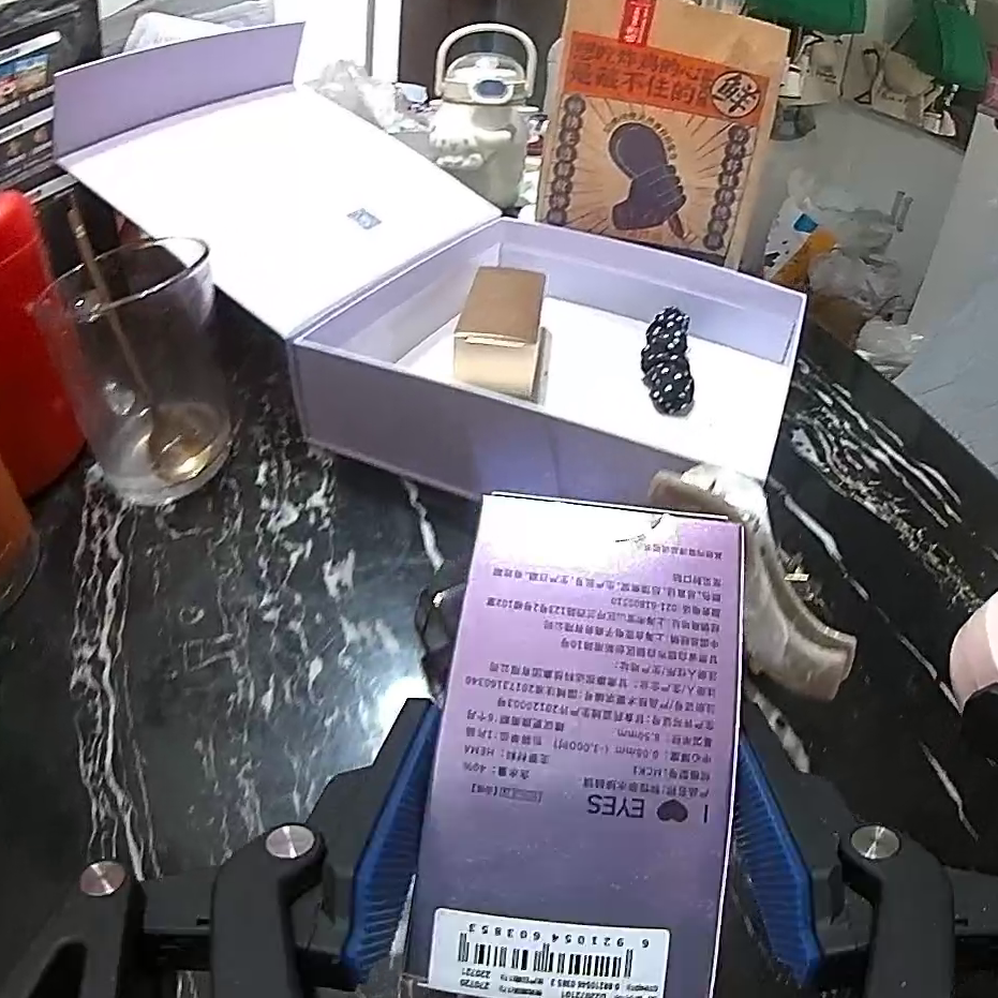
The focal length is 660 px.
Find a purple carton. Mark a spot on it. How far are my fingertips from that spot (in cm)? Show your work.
Where the fingertips would meet: at (574, 715), depth ~ 13.1 cm
Purple carton: at (580, 793), depth ~ 10.0 cm
Ahead = object depth - fingertip depth = 10.0 - 13.1 = -3.1 cm
Right of the fingertips ~ 0.1 cm
Down from the fingertips ~ 0.5 cm
Total distance = sqrt(ahead**2 + right**2 + down**2) = sqrt((-3.1)**2 + 0.1**2 + 0.5**2) = 3.1 cm
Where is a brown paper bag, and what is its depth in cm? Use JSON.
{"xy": [664, 97], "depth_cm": 36.4}
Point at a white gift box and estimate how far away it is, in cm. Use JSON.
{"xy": [348, 241], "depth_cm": 33.0}
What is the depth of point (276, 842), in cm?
7.5
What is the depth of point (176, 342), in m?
0.231
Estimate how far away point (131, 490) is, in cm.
25.9
